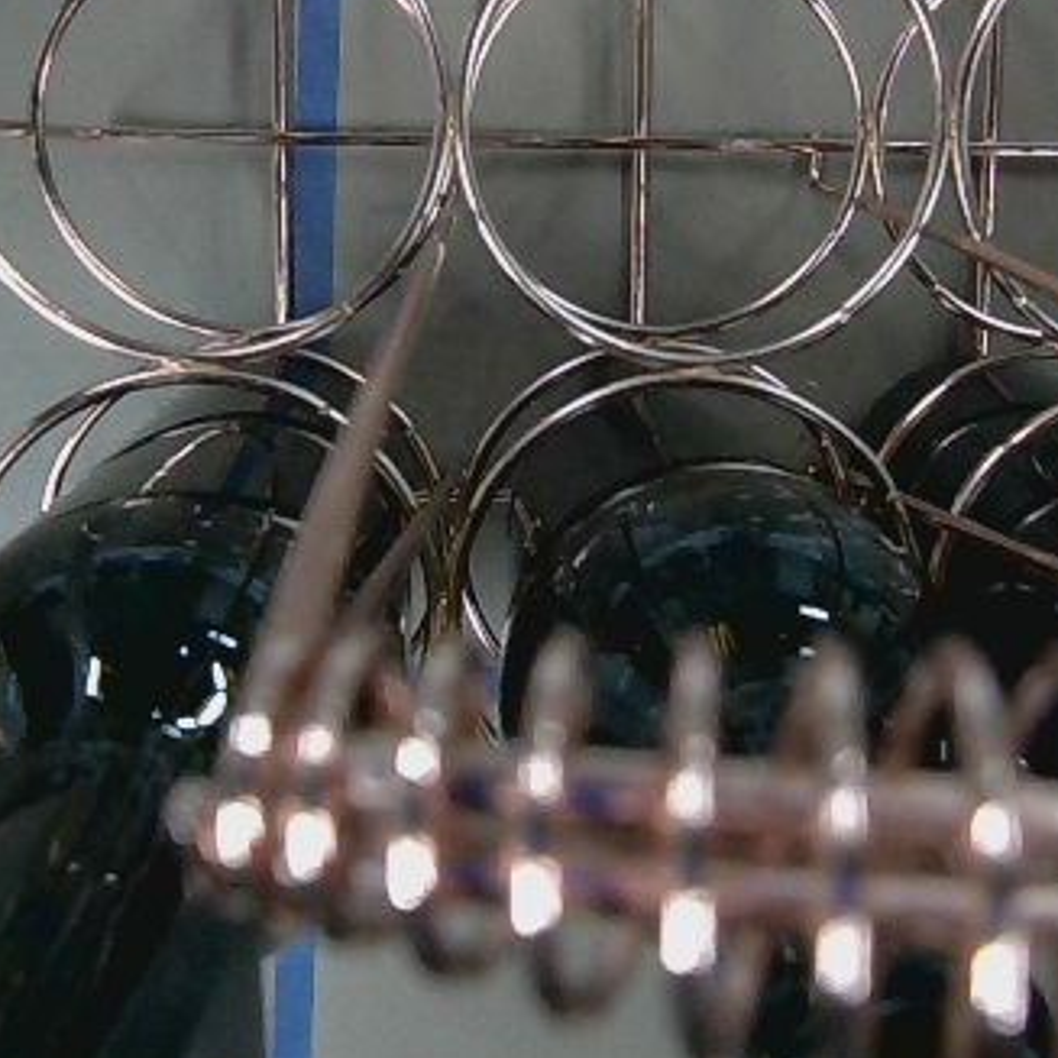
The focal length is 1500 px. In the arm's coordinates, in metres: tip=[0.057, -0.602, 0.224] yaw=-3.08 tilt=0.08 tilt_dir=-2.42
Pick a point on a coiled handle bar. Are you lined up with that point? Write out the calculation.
Coiled handle bar: at (849, 846)
Where the gripper would land: (709, 927)
Gap right in the image ~ 0.008 m
Gap up in the image ~ 0.020 m
Image right, in the arm's axes = (cos(yaw), sin(yaw)) = (cos(-3.08), sin(-3.08)) = (-0.998, -0.062)
Image up, in the arm's axes = (-sin(yaw), cos(yaw)) = (0.062, -0.998)
Move = gap right * image right + gap up * image up = 0.008 * (-0.998, -0.062) + 0.020 * (0.062, -0.998) = (-0.007, -0.020) m
New position = tip + move = (0.057, -0.602) + (-0.007, -0.020) = (0.050, -0.622) m
Distance to move = sqrt((-0.007)**2 + (-0.020)**2) = 0.021 m
Lined up (within 0.02 m)? 0.021 >= 0.02, so no
